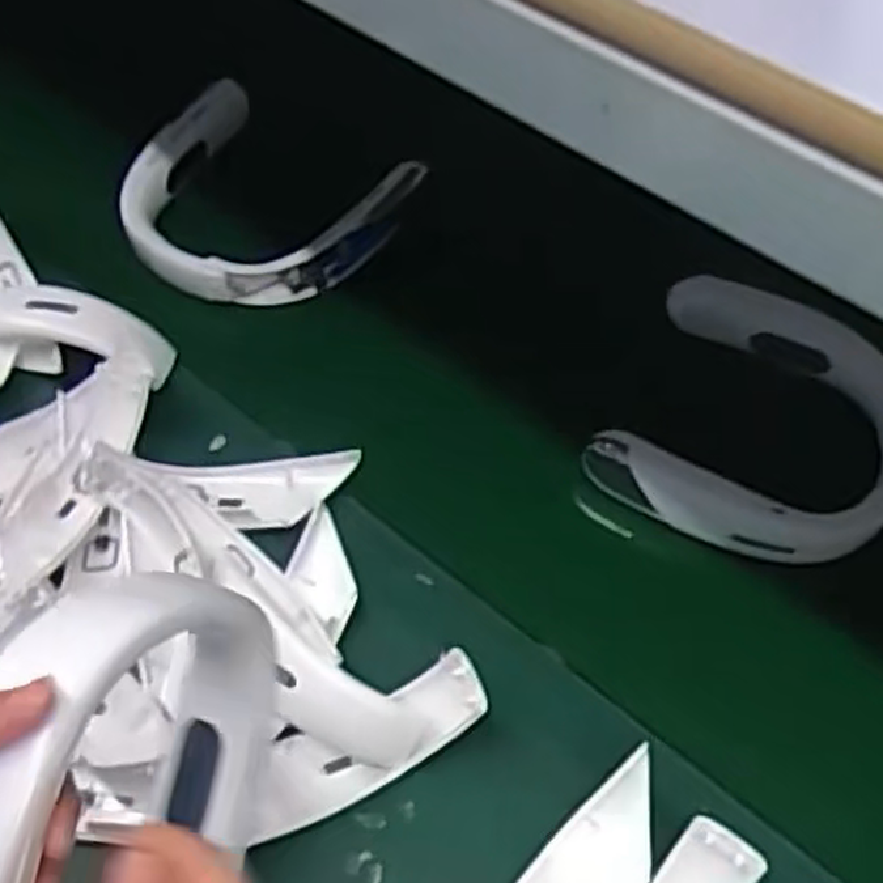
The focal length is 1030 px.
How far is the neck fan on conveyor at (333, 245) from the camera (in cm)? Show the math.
Endpoints: (138, 152), (376, 255)
Actual size ≈ 21.4 cm
Size in pixels = √((376 − 138)² + (255 − 152)²) = 259 px
Distance from the camera = focal length × actual size ÷ size in pixels = 1030 × 21.4 ÷ 259 = 85.1 cm
